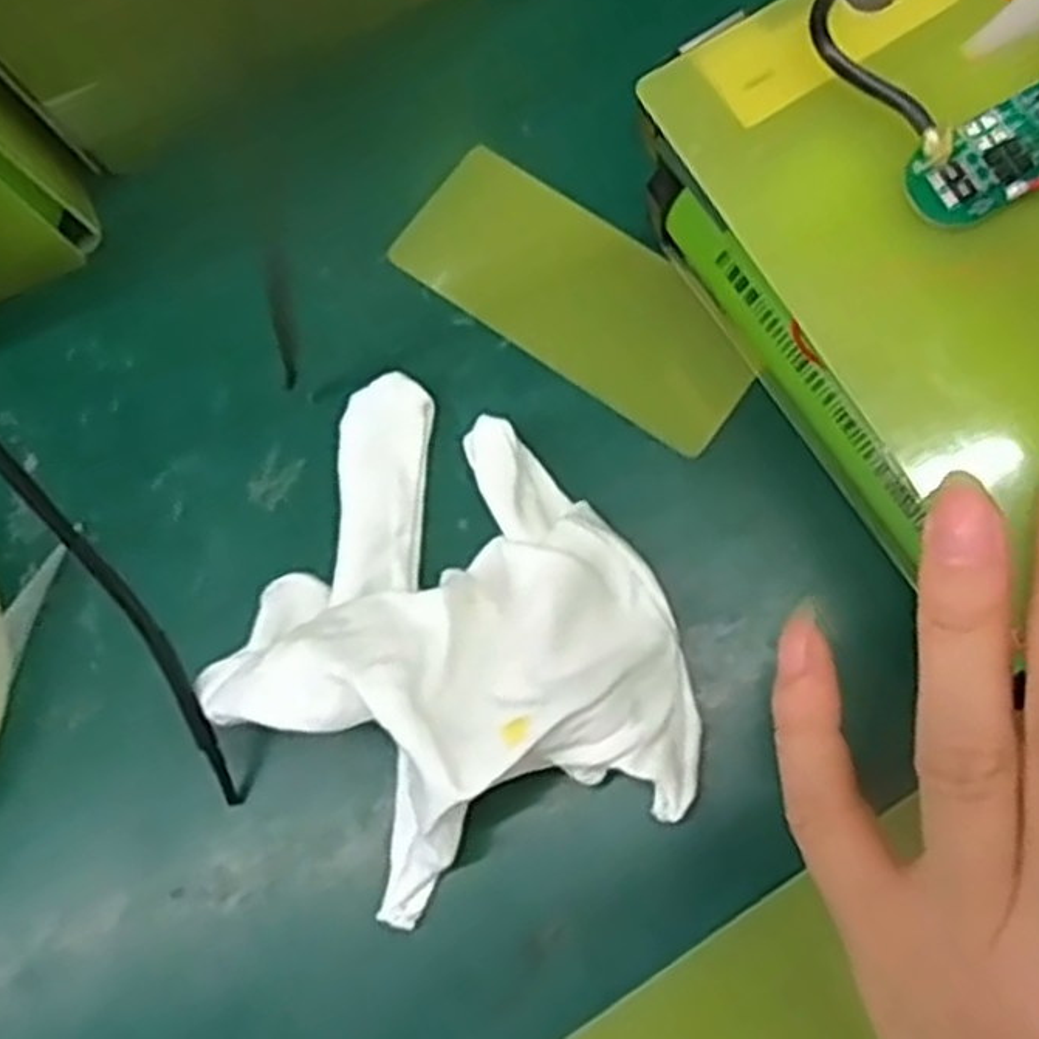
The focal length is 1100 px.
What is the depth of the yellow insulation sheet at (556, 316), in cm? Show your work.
Edge pixels: (432, 194), (741, 400)
Actual size: about 9.4 cm
Size in pixels = sqrt((741 - 432)^2 + (400 - 194)^2) = 371 px
Depth = focal length * actual size / size in pixels = 1100 * 9.4 / 371 = 27.9 cm
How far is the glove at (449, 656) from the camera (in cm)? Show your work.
Edge pixels: (347, 406), (688, 811)
Actual size: about 11.4 cm
Size in pixels = sqrt((688 - 347)^2 + (811 - 406)^2) = 529 px
Depth = focal length * actual size / size in pixels = 1100 * 11.4 / 529 = 23.7 cm
